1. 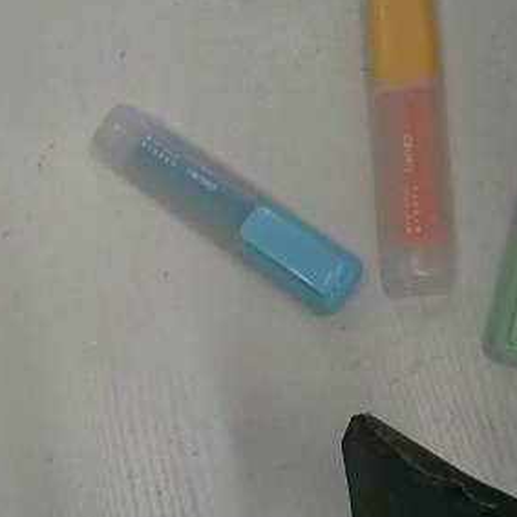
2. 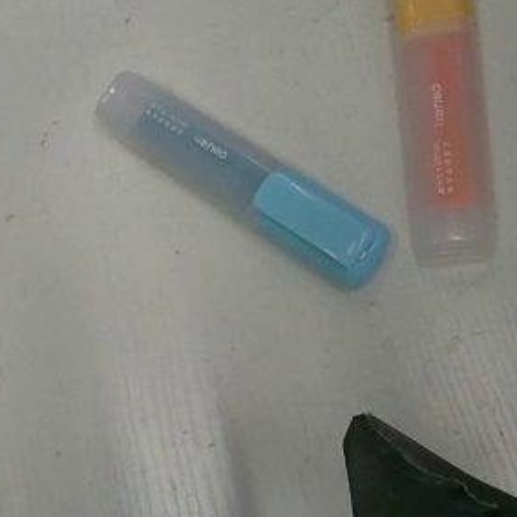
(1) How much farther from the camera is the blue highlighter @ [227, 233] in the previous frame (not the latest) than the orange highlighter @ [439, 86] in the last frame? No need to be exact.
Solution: 4 centimeters
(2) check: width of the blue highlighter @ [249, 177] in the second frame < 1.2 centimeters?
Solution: nope
